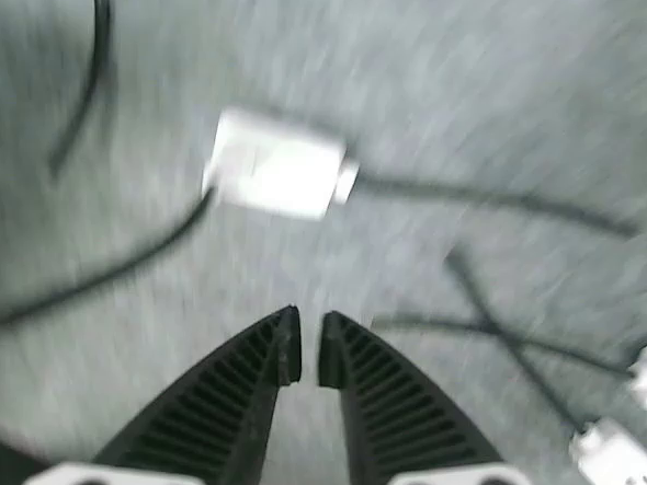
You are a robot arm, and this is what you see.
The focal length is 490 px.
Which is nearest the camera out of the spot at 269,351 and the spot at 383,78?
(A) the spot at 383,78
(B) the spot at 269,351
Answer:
B
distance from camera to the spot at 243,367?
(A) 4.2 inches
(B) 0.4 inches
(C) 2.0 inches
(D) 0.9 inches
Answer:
A
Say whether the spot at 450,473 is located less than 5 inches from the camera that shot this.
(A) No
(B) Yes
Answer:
B
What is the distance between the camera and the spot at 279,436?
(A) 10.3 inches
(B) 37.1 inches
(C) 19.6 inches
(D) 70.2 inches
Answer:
A
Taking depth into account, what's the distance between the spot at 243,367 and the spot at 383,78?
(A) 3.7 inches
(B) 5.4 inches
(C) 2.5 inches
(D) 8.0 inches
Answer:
B
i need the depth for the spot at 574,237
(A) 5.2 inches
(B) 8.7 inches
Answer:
B
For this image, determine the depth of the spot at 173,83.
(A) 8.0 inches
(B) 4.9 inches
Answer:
A
